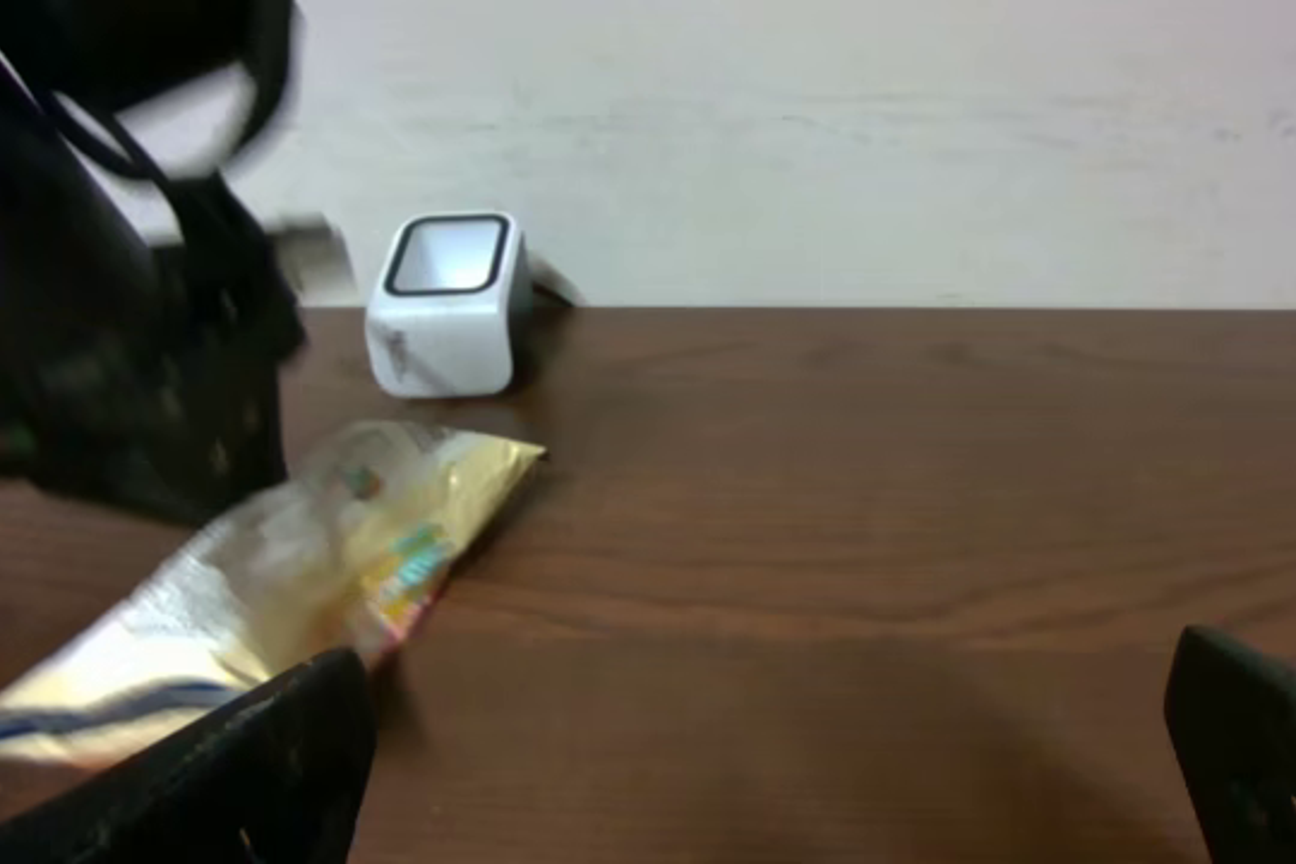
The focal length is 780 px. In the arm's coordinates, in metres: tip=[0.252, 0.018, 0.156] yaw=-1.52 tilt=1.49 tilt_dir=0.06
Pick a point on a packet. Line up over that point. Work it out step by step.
Packet: at (313, 572)
Where the gripper would land: below the picture
Error right in the picture ≈ -0.169 m
Error up in the picture ≈ 0.159 m
Picture right, in the arm's axes = (cos(yaw), sin(yaw)) = (cos(-1.52), sin(-1.52)) = (0.051, -0.999)
Picture up, in the arm's axes = (-sin(yaw), cos(yaw)) = (0.999, 0.051)
Move = error right * picture right + error up * picture up = -0.169 * (0.051, -0.999) + 0.159 * (0.999, 0.051) = (0.150, 0.177) m
Target = tip + move = (0.252, 0.018) + (0.150, 0.177) = (0.402, 0.195) m
Distance to move = sqrt(0.150^2 + 0.177^2) = 0.232 m
Lined up to begin with (within 0.02 m)? 0.232 >= 0.02, so no
